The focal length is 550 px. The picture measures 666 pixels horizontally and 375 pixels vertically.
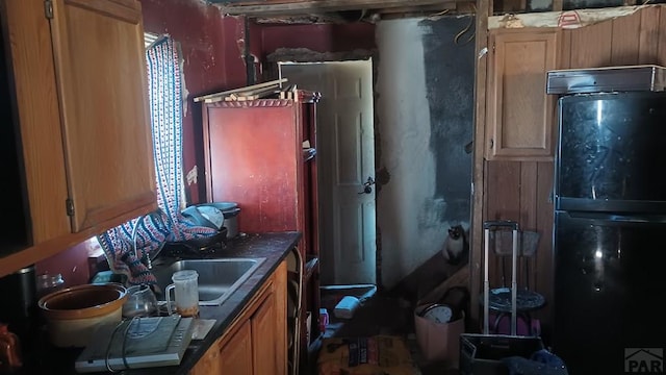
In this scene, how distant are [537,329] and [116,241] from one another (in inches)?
94.0

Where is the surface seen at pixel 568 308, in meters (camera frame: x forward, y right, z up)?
(2.79, 1.18, -0.61)

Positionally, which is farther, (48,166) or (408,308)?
(408,308)

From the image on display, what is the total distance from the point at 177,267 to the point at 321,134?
217 centimetres

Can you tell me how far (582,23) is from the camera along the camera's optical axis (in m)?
3.09

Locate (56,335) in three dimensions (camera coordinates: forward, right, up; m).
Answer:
(1.50, -0.75, -0.40)

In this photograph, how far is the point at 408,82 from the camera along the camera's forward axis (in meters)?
4.09

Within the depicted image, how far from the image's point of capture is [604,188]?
265cm

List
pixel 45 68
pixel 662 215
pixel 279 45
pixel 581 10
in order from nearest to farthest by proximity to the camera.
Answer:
pixel 45 68, pixel 662 215, pixel 581 10, pixel 279 45

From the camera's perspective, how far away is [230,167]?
3023mm

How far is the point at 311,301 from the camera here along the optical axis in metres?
3.58

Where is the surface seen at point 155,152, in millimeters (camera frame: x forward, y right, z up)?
(2506, -802, 158)

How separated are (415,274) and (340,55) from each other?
1.76 meters

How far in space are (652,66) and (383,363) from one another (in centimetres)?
202

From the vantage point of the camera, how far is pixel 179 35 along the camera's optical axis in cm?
280

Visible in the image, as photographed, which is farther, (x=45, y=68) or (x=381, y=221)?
(x=381, y=221)

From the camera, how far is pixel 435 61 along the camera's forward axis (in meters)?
4.02

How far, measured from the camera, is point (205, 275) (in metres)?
2.49

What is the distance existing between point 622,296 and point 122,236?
7.60ft

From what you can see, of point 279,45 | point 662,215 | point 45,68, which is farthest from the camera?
point 279,45

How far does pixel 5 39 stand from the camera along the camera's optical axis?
1190mm

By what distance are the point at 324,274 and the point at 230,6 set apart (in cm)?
230

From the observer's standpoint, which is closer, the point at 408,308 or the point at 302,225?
the point at 302,225
